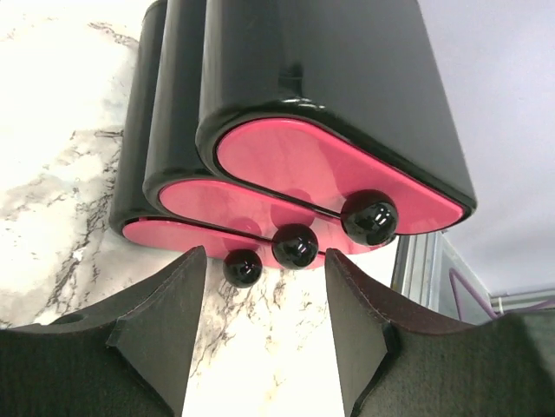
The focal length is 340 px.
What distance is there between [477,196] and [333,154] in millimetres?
502

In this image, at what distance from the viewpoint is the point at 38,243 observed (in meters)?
0.209

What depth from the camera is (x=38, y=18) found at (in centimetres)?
25.5

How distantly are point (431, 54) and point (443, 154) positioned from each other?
96 millimetres

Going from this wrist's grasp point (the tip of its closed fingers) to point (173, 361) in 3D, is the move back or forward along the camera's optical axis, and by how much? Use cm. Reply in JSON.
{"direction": "back", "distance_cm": 4.5}

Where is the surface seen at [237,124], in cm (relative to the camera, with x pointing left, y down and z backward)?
(1.7, -3.4, -13.0)

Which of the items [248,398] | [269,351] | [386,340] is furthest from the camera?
[269,351]

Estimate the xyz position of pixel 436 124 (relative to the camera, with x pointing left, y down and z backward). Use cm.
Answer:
(-9.5, -5.4, -20.6)

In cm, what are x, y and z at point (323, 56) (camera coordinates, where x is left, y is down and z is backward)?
(-1.8, -6.6, -14.3)

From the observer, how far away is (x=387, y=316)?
75mm

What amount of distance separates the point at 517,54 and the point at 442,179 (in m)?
0.336

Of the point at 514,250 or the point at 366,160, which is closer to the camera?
the point at 366,160

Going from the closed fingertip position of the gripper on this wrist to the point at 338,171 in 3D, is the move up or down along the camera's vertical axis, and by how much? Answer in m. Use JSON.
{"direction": "up", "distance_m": 0.038}

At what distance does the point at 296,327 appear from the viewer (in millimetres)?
326

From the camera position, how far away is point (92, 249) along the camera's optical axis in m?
0.229

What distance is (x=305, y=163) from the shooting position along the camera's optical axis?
0.154m

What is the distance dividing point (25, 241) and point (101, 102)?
0.123m

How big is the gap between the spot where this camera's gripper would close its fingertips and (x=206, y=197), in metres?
0.054

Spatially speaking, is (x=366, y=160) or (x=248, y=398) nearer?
(x=366, y=160)

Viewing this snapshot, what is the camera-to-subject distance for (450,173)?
0.646ft

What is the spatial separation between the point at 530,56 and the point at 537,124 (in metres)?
0.095

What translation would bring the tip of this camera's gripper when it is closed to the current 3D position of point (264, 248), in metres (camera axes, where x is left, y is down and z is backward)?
(0.005, 0.008, -0.108)

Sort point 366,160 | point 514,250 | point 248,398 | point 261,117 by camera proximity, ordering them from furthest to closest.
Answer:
point 514,250 > point 248,398 > point 366,160 > point 261,117

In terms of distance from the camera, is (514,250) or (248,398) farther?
(514,250)

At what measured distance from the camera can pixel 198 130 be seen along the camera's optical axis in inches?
5.44

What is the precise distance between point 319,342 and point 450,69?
0.378m

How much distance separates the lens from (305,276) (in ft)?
1.170
